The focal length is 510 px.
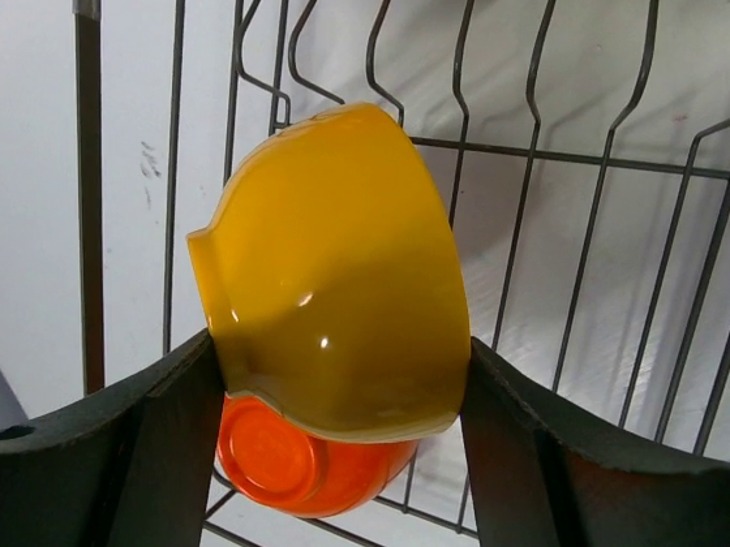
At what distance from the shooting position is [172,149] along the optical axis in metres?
0.31

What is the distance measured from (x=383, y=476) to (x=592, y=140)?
0.602ft

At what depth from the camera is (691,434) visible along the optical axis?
9.16 inches

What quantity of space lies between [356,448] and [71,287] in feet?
0.89

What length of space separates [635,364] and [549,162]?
10.3 centimetres

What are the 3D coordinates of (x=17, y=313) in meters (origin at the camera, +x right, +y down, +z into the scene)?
(-0.279, 0.032, 0.407)

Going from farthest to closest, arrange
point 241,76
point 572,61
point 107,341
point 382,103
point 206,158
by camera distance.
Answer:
point 107,341, point 206,158, point 241,76, point 382,103, point 572,61

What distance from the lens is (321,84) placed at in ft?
0.90

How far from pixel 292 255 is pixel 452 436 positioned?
7.58 inches

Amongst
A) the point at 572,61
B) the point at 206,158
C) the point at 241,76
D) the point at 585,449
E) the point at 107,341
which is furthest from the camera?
the point at 107,341

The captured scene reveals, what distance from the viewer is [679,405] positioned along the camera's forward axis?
23.3 cm

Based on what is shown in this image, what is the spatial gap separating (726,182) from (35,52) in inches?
16.59

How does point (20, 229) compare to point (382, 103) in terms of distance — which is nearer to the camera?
point (382, 103)

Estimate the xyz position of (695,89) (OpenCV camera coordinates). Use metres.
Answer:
(0.138, -0.077, 0.212)

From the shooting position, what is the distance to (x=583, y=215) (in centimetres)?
23.6

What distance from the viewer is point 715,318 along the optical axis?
22.2 cm

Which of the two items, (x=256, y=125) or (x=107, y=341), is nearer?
(x=256, y=125)

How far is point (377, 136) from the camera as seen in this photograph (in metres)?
0.13

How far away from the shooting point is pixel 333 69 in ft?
0.89

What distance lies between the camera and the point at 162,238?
1.101ft

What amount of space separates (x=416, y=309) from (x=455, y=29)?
0.589ft

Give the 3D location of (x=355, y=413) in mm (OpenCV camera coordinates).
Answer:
(-2, 34, 125)

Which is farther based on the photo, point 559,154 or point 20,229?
point 20,229
